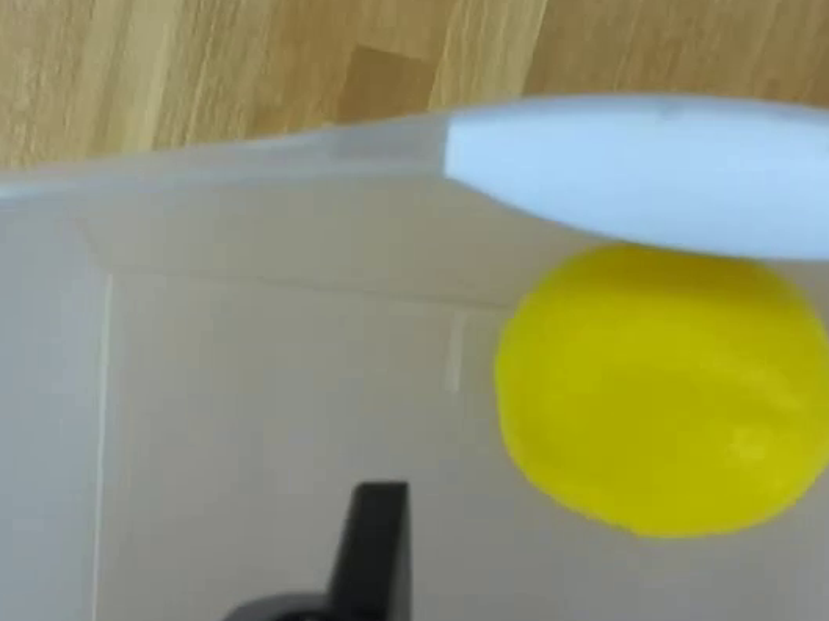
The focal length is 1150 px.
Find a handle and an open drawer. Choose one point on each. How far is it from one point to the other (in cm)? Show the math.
Handle: at (743, 181), depth ≈ 15.3 cm
Open drawer: at (232, 475), depth ≈ 23.9 cm
Difference across the image ≈ 10.0 cm
Depth difference = 23.9 - 15.3 = 8.6 cm
Straight-line distance = sqrt(difference across the image^2 + depth difference^2) = sqrt(10.0^2 + 8.6^2) = 13.2 cm
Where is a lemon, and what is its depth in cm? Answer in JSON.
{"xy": [671, 395], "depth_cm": 20.0}
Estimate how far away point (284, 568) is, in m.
0.244
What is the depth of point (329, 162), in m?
0.157
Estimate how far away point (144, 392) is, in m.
0.235
